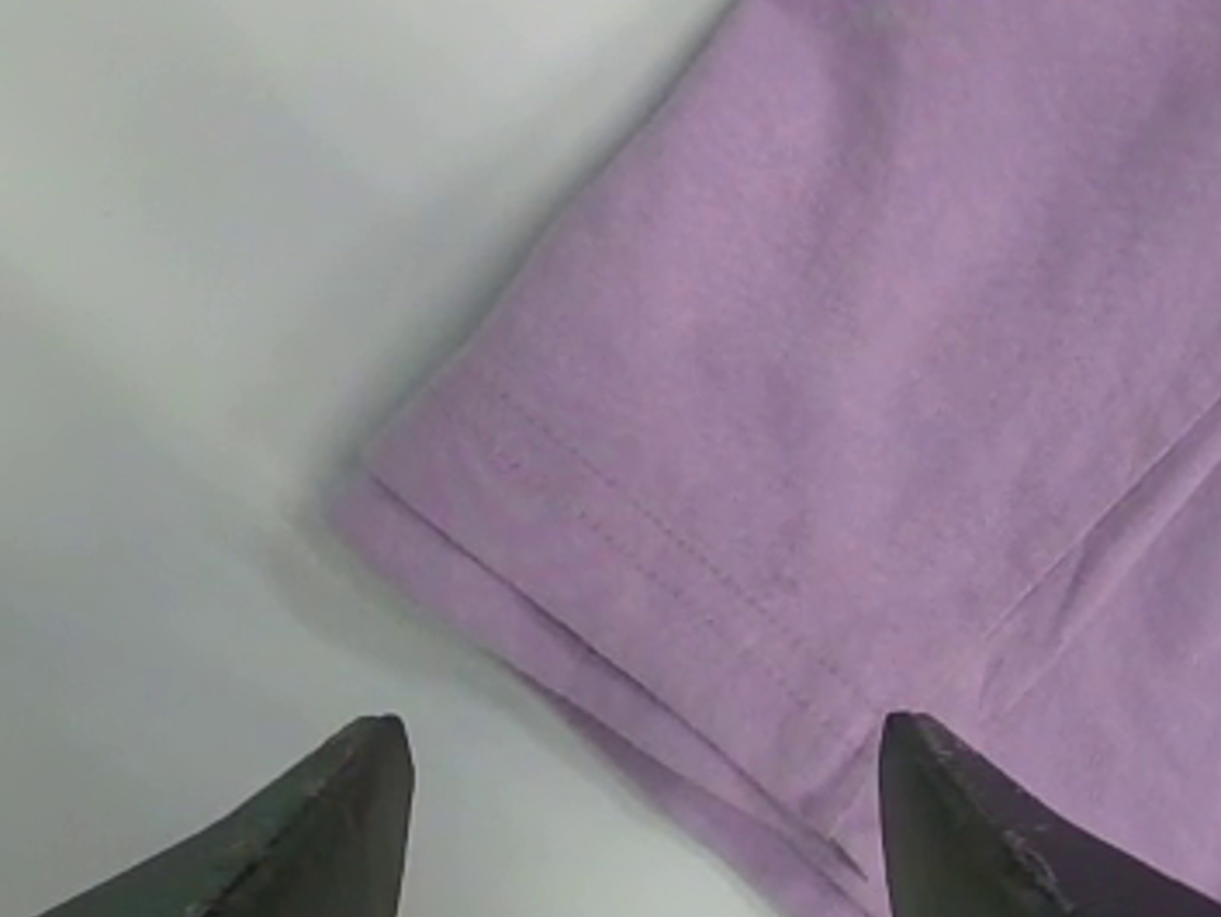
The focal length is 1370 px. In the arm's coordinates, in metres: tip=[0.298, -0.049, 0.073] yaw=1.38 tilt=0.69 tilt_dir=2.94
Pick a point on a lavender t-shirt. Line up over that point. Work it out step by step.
Lavender t-shirt: pixel (1125, 347)
Going straight down, the gripper lands at: (621, 642)
Gap right in the picture ≈ 0.072 m
Gap up in the picture ≈ 0.042 m
Picture right, in the arm's axes = (cos(yaw), sin(yaw)) = (cos(1.38), sin(1.38)) = (0.190, 0.982)
Picture up, in the arm's axes = (-sin(yaw), cos(yaw)) = (-0.982, 0.190)
Move = gap right × picture right + gap up × picture up = 0.072 × (0.190, 0.982) + 0.042 × (-0.982, 0.190) = (-0.028, 0.079) m
Goal = tip + move = (0.298, -0.049) + (-0.028, 0.079) = (0.270, 0.030) m
Distance to move = √((-0.028)² + 0.079²) = 0.084 m
Lined up before moving (within 0.02 m)? 0.084 ≥ 0.02, so no
